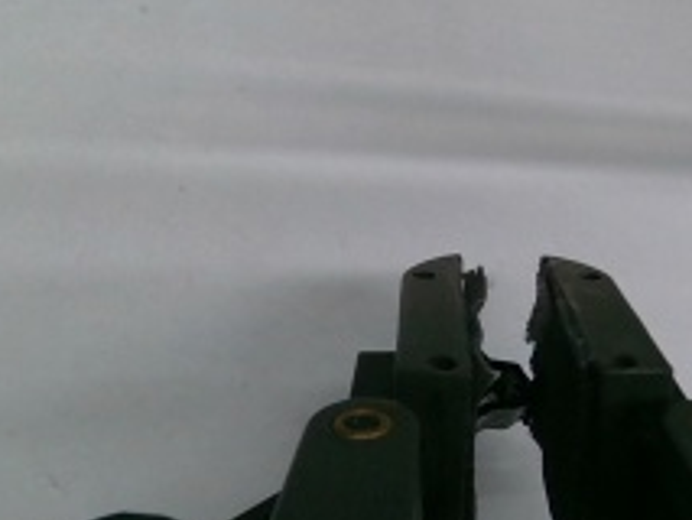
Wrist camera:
Distance from pixel (x=527, y=147) to pixel (x=618, y=326) in centimeters?
Answer: 7.0 cm
What's the camera depth reading for pixel (x=618, y=326) in centimeters?
Answer: 8.4 cm
What's the z-distance of pixel (x=131, y=235) from the camera in centimeters?
Answer: 12.5 cm
distance camera pixel (x=27, y=89)
Give it in centimeters.
Answer: 13.4 cm
Which of pixel (x=527, y=147) and pixel (x=248, y=459) is at the front, depth-wise?
Answer: pixel (x=248, y=459)
